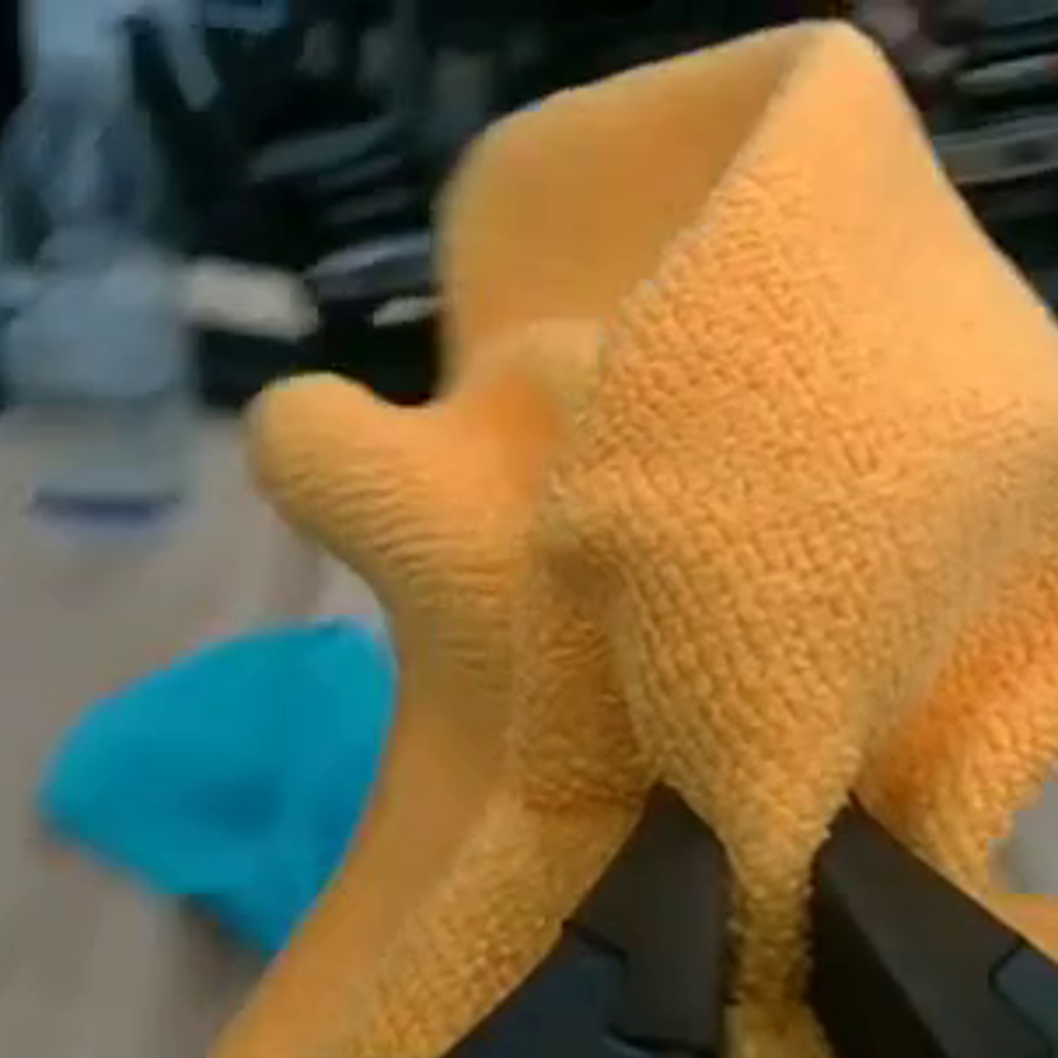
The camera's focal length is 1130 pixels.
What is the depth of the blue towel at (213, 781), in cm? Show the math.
Real size ≈ 10.8 cm
Opposite edges: (152, 886), (303, 627)
Size in pixels = sqrt((303 - 152)^2 + (886 - 627)^2) = 300 px
Depth = focal length * real size / size in pixels = 1130 * 10.8 / 300 = 40.7 cm
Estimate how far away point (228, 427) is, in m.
0.629
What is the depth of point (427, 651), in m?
0.120
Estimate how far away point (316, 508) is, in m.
0.126
